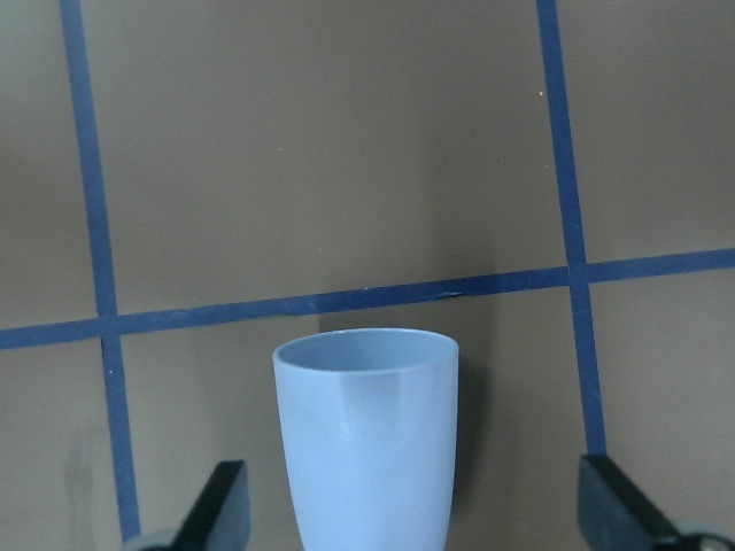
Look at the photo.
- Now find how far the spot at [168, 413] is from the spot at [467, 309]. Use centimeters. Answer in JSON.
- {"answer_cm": 16.0}
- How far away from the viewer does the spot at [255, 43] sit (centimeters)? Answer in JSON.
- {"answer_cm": 26.8}
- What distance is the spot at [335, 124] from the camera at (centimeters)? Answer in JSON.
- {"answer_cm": 26.8}
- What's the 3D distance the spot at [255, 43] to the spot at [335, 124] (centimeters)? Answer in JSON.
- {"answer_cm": 5.7}
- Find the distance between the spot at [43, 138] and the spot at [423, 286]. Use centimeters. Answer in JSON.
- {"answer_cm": 20.4}
